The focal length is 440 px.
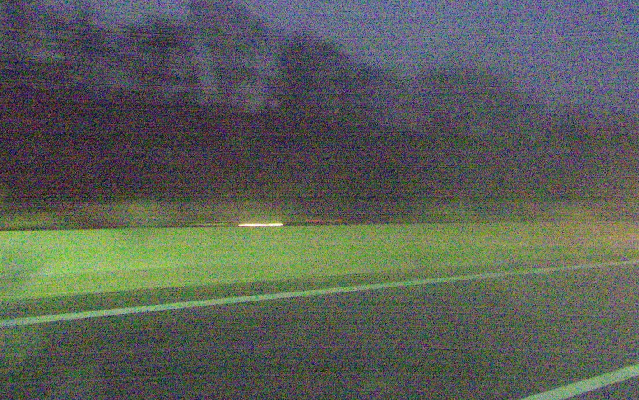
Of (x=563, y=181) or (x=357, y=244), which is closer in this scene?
(x=357, y=244)

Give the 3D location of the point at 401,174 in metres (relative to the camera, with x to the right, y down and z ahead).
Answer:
(7.87, -2.30, 41.78)

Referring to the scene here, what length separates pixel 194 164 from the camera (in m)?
35.4

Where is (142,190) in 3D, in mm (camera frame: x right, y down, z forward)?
(-12274, -685, 31861)

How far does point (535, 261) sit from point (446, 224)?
2.08 metres

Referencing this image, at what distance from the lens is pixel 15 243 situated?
253 inches

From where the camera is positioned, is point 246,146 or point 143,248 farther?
point 246,146

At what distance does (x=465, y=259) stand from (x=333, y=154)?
2871 centimetres

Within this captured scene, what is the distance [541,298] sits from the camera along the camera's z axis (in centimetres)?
648

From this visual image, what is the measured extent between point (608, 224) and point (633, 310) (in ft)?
26.3

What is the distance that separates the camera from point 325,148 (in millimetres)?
37843

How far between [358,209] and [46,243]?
30460 mm

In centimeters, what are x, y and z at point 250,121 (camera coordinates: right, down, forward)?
(-541, -595, 3542)

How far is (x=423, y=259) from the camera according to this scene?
928 cm

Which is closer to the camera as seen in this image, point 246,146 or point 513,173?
point 246,146

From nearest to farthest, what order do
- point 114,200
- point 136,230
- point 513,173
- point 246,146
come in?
point 136,230 < point 114,200 < point 246,146 < point 513,173

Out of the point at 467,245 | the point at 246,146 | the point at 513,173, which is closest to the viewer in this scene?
the point at 467,245

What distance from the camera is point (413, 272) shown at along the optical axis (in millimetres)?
7979

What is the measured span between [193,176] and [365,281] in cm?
2877

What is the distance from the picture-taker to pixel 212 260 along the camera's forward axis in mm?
7545

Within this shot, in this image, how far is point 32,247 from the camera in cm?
650

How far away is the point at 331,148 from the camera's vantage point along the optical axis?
124ft

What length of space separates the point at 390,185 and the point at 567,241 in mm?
29528
